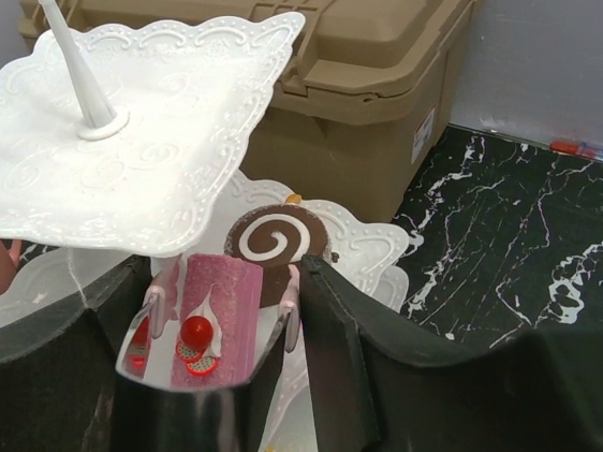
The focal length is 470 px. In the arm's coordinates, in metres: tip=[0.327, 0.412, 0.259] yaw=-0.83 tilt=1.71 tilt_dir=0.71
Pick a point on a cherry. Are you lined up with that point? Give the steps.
Cherry: pixel (196, 331)
Going straight down, the gripper lands at: (222, 264)
Error right in the picture ≈ -0.023 m
Error up in the picture ≈ 0.010 m, ignoring height (the point only appears below the landing spot because of the viewpoint)
Picture right, in the arm's axes = (cos(yaw), sin(yaw)) = (cos(-0.83), sin(-0.83)) = (0.675, -0.738)
Picture up, in the arm's axes = (-sin(yaw), cos(yaw)) = (0.738, 0.675)
Move = error right × picture right + error up × picture up = -0.023 × (0.675, -0.738) + 0.010 × (0.738, 0.675) = (-0.008, 0.024) m
Goal = tip + move = (0.327, 0.412) + (-0.008, 0.024) = (0.319, 0.436) m
Distance to move = √((-0.008)² + 0.024²) = 0.025 m
Lined up (within 0.02 m)? 0.025 ≥ 0.02, so no
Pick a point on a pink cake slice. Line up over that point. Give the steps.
Pink cake slice: pixel (221, 275)
Going straight down, the gripper lands at: (222, 264)
Error right in the picture ≈ -0.013 m
Error up in the picture ≈ 0.038 m, ignoring height (the point only appears below the landing spot because of the viewpoint)
Picture right, in the arm's axes = (cos(yaw), sin(yaw)) = (cos(-0.83), sin(-0.83)) = (0.675, -0.738)
Picture up, in the arm's axes = (-sin(yaw), cos(yaw)) = (0.738, 0.675)
Move = error right × picture right + error up × picture up = -0.013 × (0.675, -0.738) + 0.038 × (0.738, 0.675) = (0.019, 0.035) m
Goal = tip + move = (0.327, 0.412) + (0.019, 0.035) = (0.346, 0.447) m
Distance to move = √(0.019² + 0.035²) = 0.040 m
Lined up before moving (within 0.02 m)? 0.040 ≥ 0.02, so no
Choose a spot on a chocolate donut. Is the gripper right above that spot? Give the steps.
Chocolate donut: pixel (278, 234)
Going straight down, the gripper lands at: (222, 264)
Error right in the picture ≈ 0.012 m
Error up in the picture ≈ 0.080 m
Picture right, in the arm's axes = (cos(yaw), sin(yaw)) = (cos(-0.83), sin(-0.83)) = (0.675, -0.738)
Picture up, in the arm's axes = (-sin(yaw), cos(yaw)) = (0.738, 0.675)
Move = error right × picture right + error up × picture up = 0.012 × (0.675, -0.738) + 0.080 × (0.738, 0.675) = (0.067, 0.045) m
Goal = tip + move = (0.327, 0.412) + (0.067, 0.045) = (0.394, 0.457) m
Distance to move = √(0.067² + 0.045²) = 0.081 m
Lined up (within 0.02 m)? 0.081 ≥ 0.02, so no
